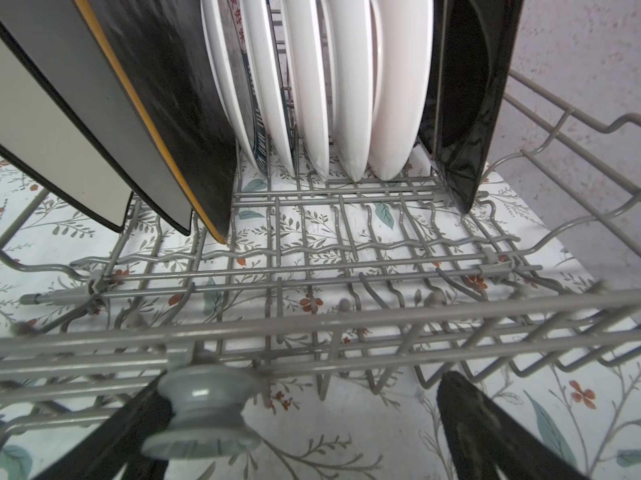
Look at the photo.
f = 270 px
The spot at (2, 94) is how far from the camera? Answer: 0.133 meters.
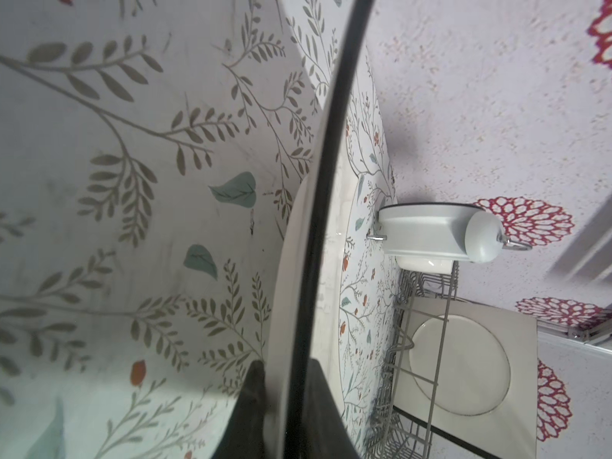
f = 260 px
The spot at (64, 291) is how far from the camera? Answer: 0.071 meters.
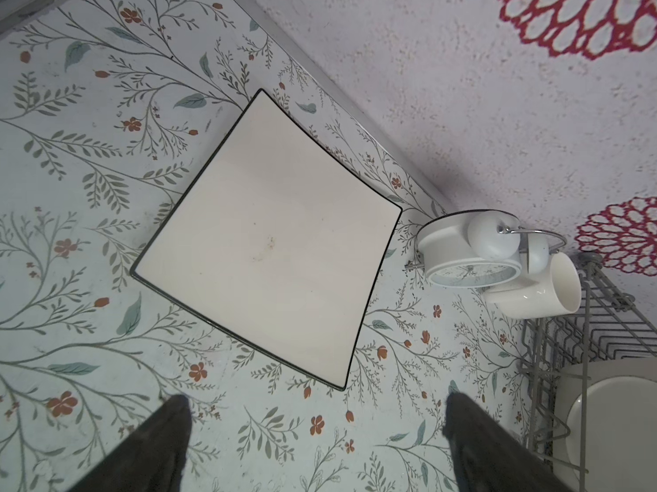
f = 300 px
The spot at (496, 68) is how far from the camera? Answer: 0.314 meters.
